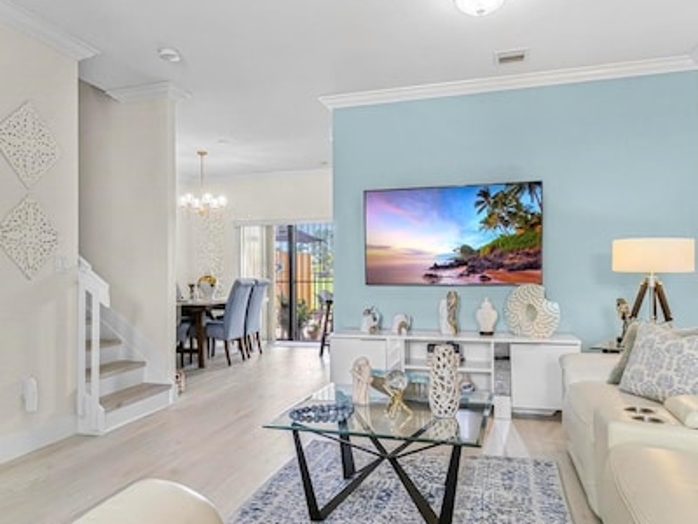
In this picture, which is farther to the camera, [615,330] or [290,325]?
[290,325]

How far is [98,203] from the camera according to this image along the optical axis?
4.70 meters

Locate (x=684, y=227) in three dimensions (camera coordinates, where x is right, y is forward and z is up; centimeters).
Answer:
(245, 425, 26)

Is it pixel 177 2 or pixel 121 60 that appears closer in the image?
pixel 177 2

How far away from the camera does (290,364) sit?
21.4ft

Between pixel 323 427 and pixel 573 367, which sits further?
pixel 573 367

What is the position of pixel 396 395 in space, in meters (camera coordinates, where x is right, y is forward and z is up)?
(0.22, 2.68, -0.64)

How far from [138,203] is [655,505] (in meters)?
4.15

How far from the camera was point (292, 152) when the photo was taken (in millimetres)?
6956

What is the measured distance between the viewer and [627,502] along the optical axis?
1757mm

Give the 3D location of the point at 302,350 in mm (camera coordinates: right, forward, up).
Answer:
(-670, 7704, -1229)

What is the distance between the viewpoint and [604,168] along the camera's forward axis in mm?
4405

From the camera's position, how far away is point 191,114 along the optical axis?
5.27m

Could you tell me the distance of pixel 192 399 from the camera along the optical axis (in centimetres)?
465

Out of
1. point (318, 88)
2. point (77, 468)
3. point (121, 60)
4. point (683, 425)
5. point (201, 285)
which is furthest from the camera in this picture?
point (201, 285)

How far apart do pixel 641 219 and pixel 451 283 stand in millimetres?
1484

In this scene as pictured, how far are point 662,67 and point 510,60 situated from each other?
1.13 metres

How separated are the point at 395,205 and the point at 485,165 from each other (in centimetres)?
81

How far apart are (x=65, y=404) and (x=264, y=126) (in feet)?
11.1

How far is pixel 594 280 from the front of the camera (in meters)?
4.43

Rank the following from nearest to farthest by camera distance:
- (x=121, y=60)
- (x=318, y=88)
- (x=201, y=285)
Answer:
(x=121, y=60)
(x=318, y=88)
(x=201, y=285)

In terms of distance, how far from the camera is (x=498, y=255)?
14.9 feet

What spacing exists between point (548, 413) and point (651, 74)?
8.63ft
